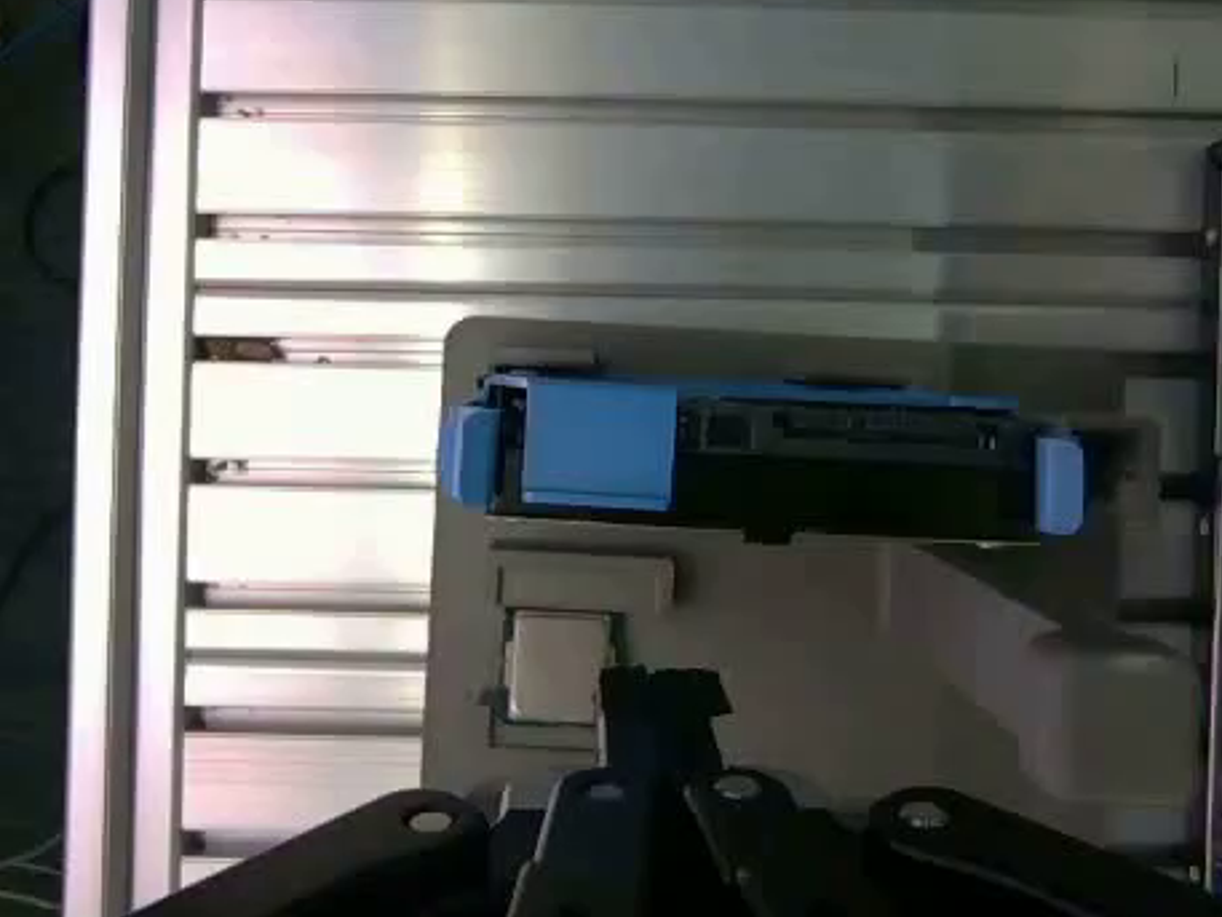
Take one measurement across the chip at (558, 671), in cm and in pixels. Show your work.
Actual size ≈ 3.2 cm
Endpoints: (557, 722), (561, 612)
Size in the image = √((561 − 557)² + (722 − 612)²) = 110 px
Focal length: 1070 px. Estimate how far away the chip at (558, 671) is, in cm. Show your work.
Depth = focal length × actual size ÷ size in the image = 1070 × 3.2 ÷ 110 = 31.1 cm
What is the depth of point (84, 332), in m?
0.345
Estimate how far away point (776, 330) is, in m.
0.345
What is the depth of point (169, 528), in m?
0.342
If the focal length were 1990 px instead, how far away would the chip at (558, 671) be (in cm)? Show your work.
Depth = focal length × actual size ÷ size in the image = 1990 × 3.2 ÷ 110 = 57.9 cm
